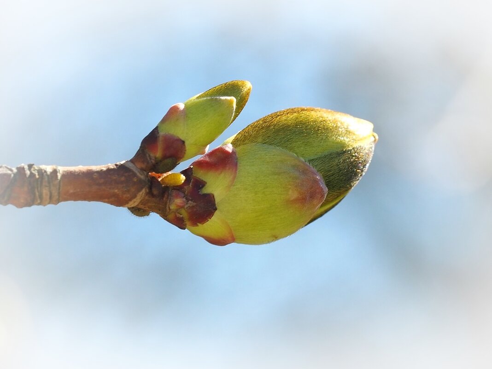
Let me know the depth of the reddish bud scale near column 190, row 202.
1) 4 centimeters
2) 6 centimeters
3) 2 centimeters
2
Quick one: depth of the bud near column 245, row 195?
1) 6 centimeters
2) 4 centimeters
1
camera to the smaller green bud near column 191, row 127 distance pls
1) 6 centimeters
2) 67 centimeters
3) 30 centimeters
4) 14 centimeters
1
